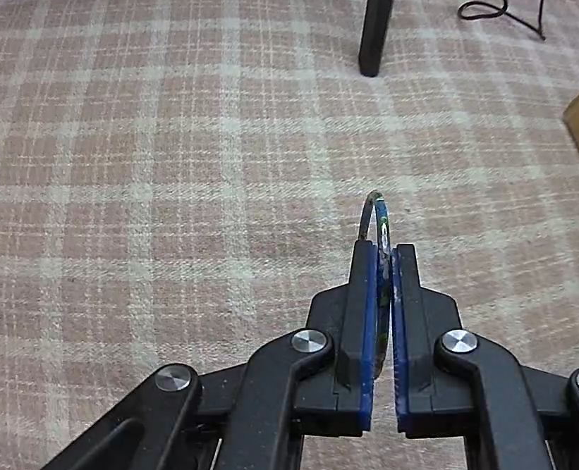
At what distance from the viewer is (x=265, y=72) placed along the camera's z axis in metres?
0.255

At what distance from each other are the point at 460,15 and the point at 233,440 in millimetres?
338

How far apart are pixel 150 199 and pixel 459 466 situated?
7.98 inches

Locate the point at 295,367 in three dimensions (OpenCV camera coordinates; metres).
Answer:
(0.000, 0.025, 0.081)

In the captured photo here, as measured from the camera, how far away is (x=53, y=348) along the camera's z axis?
0.609ft

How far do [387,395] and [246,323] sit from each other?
7.4 centimetres

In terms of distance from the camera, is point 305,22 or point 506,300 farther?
point 305,22

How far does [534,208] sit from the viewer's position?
0.779ft

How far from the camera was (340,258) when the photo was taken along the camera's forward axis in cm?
21.8

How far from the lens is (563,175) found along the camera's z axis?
249mm

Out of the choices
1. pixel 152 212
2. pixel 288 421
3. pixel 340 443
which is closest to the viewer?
pixel 288 421

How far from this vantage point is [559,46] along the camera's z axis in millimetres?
298

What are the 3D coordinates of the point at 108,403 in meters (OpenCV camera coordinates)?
(-0.087, 0.081, 0.181)

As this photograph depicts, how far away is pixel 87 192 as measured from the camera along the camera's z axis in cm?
21.4

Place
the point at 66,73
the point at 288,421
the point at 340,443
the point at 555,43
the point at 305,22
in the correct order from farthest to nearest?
the point at 555,43 > the point at 305,22 > the point at 66,73 > the point at 340,443 > the point at 288,421

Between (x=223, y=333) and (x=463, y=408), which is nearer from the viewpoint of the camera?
(x=463, y=408)

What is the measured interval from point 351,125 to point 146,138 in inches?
4.67

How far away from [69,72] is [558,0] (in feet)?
1.436

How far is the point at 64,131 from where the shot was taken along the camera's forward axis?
22.4 cm

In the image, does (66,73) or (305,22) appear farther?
(305,22)

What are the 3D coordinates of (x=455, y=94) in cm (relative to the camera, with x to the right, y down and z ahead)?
(10.9, -9.2, 26.2)

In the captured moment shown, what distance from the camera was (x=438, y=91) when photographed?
0.858 ft

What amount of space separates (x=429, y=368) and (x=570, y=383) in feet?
0.092
